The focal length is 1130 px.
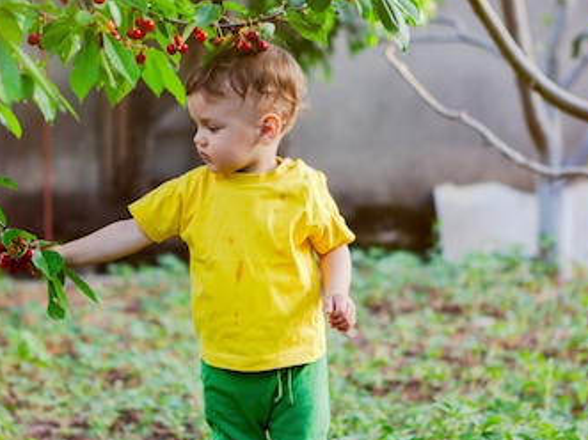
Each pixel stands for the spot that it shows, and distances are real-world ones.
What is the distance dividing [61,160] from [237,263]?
4.96m

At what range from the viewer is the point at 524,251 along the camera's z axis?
24.3ft

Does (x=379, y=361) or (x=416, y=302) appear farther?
(x=416, y=302)

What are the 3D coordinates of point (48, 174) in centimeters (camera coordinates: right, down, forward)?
(-154, -29, 702)

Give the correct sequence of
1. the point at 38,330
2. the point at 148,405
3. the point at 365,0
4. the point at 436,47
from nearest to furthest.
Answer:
the point at 365,0 < the point at 148,405 < the point at 38,330 < the point at 436,47

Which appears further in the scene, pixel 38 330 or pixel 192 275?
pixel 38 330

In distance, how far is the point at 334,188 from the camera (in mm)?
7712

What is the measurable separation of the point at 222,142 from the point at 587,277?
14.7 feet

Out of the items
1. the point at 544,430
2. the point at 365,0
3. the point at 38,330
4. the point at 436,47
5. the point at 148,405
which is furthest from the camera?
the point at 436,47

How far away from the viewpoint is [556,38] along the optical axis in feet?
22.2

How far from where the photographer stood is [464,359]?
494 cm

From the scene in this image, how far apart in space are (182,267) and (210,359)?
437cm

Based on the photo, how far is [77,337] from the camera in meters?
5.26

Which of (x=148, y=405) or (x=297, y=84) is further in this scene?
(x=148, y=405)

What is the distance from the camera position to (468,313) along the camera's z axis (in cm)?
579

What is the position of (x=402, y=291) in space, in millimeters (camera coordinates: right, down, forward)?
(599, 399, 6279)

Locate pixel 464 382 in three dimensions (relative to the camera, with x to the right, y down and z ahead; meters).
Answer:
(0.68, 0.65, 4.55)

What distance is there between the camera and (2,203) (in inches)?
279

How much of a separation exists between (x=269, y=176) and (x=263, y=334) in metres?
0.35

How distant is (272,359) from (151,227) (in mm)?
406

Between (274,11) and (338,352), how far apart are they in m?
2.72

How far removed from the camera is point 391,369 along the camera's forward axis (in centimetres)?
479

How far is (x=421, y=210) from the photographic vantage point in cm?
786
